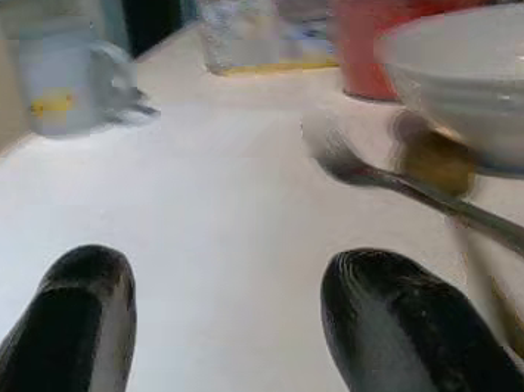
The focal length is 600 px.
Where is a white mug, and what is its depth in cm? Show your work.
Location: (77, 77)
Edge pixels: (23, 92), (133, 64)
Size in pixels = √((133 − 23)² + (92 − 64)²) = 114 px
Actual size ≈ 9.1 cm
Distance from the camera = focal length × actual size / size in pixels = 600 × 9.1 / 114 = 47.9 cm
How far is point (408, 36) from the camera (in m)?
0.37
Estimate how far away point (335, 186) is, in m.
0.33
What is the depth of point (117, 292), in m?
0.09
